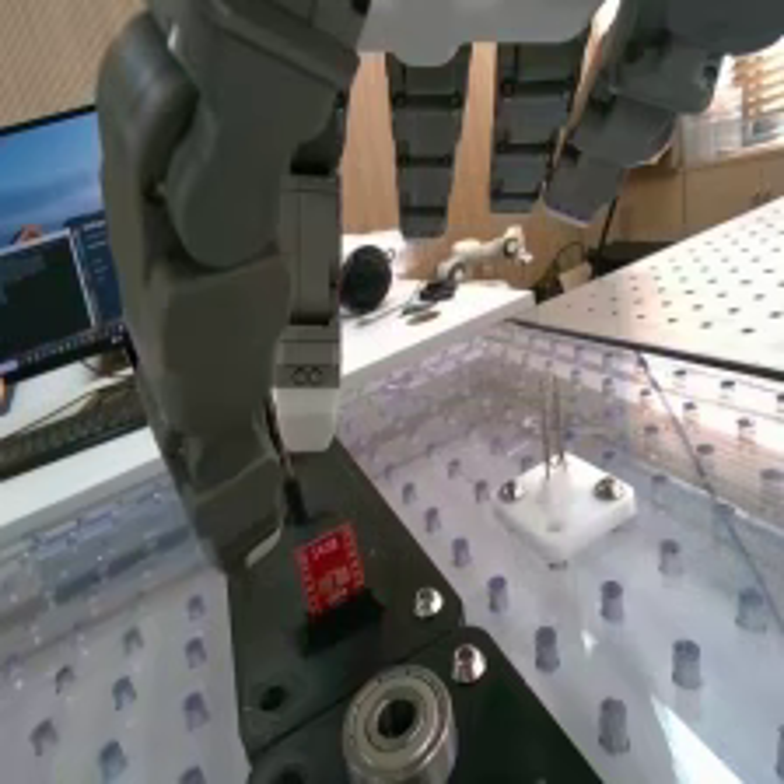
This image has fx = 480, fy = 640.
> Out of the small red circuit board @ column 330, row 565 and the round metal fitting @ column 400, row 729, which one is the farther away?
The farther one is the small red circuit board.
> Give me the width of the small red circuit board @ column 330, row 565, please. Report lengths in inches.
Close to 0.8 inches.
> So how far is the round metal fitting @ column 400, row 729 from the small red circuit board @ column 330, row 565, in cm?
About 5.4 centimeters, straight-line.
